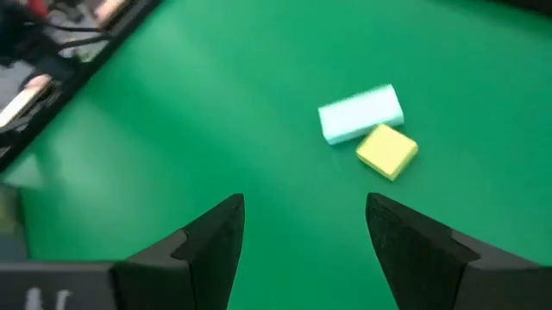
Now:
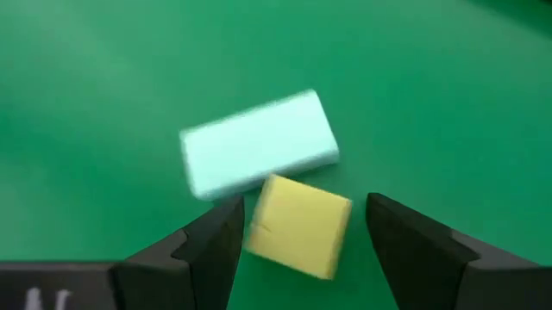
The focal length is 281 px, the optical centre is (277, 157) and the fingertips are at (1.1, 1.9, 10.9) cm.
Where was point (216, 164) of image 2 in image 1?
[337, 124]
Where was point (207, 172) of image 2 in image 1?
[332, 127]
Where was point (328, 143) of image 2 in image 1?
[397, 111]
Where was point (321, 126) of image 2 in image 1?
[394, 103]
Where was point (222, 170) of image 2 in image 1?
[340, 126]
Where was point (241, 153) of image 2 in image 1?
[349, 118]
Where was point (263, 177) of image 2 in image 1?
[360, 131]
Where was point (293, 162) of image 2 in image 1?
[377, 122]
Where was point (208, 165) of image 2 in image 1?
[332, 124]
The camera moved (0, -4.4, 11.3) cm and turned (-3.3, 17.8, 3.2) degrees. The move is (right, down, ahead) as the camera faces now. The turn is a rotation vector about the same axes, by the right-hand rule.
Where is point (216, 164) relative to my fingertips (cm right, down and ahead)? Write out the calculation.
Same point in image 1: (337, 124)
Lens distortion: small
Without the rotation = (337, 124) rotated by (3.3, -17.8, -3.2) degrees = (246, 107)
Shift in y = 107 - 164 = -57 px
Pixels from centre = 107 - 157 = -50 px
Depth = (focal length × move down - pixels from centre × move ahead) / shift = (281 × (-4.4) - (-50) × 11.3) / (-57) = (-1236.4 - (-565)) / (-57) = -671.4 / (-57) = 11.8 cm
Right of the camera = (x - centre x) × depth / focal length = (216 - 277) × 11.8 / 281 = -2.6 cm
Down from the camera = (y - centre y) × depth / focal length = (164 - 157) × 11.8 / 281 = 0.3 cm
Offset = (right, down, depth) - fingertips = (-2.6, 0.3, 11.8) - (1.1, 1.9, 10.9) = (-3.7, -1.6, 0.9) cm
Is that point where the fingertips would close? maybe
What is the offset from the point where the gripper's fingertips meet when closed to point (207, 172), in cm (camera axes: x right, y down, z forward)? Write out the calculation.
Same point in image 1: (332, 127)
Lens distortion: small
Without the rotation = (332, 127) rotated by (3.3, -17.8, -3.2) degrees = (242, 110)
Shift in y = 110 - 172 = -62 px
Pixels from centre = 110 - 157 = -47 px
Depth = (focal length × move down - pixels from centre × move ahead) / shift = (281 × (-4.4) - (-47) × 11.3) / (-62) = (-1236.4 - (-531.1)) / (-62) = -705.3 / (-62) = 11.4 cm
Right of the camera = (x - centre x) × depth / focal length = (207 - 277) × 11.4 / 281 = -2.8 cm
Down from the camera = (y - centre y) × depth / focal length = (172 - 157) × 11.4 / 281 = 0.6 cm
Offset = (right, down, depth) - fingertips = (-2.8, 0.6, 11.4) - (1.1, 1.9, 10.9) = (-3.9, -1.3, 0.5) cm
Is that point where the fingertips would close? maybe
